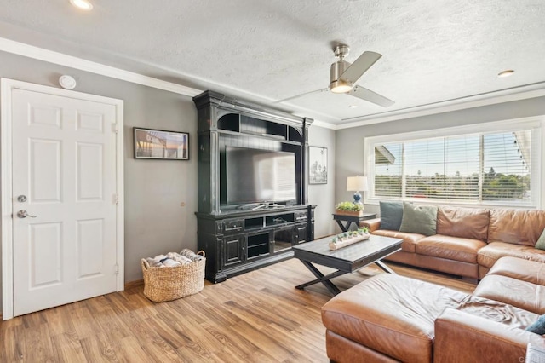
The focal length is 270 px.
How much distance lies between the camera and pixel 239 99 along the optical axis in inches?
160

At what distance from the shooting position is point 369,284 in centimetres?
206

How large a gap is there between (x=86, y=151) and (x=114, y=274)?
1.38 metres

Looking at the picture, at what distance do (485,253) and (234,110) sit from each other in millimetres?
3580

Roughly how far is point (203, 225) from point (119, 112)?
166cm

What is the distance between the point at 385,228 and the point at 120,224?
386 cm

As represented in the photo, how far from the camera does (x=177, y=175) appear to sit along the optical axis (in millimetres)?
3508

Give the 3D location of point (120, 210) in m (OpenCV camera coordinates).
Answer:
(-1.71, 0.33, 3.04)

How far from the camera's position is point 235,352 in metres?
1.99

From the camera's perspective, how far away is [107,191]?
2.97 m

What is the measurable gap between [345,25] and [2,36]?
2.91 meters

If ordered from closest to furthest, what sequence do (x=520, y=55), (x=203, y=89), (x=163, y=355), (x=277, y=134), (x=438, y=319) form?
(x=438, y=319) < (x=163, y=355) < (x=520, y=55) < (x=203, y=89) < (x=277, y=134)

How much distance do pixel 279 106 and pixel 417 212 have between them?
9.24ft

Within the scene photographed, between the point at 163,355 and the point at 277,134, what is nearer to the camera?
the point at 163,355

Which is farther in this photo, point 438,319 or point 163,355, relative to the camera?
point 163,355

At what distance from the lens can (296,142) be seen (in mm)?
4766

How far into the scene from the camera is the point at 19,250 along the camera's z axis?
8.20 ft

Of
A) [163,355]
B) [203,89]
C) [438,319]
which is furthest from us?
[203,89]

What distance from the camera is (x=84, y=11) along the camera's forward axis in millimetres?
2000

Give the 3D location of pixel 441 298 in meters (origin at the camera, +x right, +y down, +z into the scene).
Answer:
(1.17, 0.81, 1.87)

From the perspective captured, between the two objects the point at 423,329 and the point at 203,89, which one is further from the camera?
the point at 203,89

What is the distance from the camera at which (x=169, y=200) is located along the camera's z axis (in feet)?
11.3

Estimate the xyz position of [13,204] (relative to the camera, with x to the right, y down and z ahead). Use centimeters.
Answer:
(-237, 21, 247)
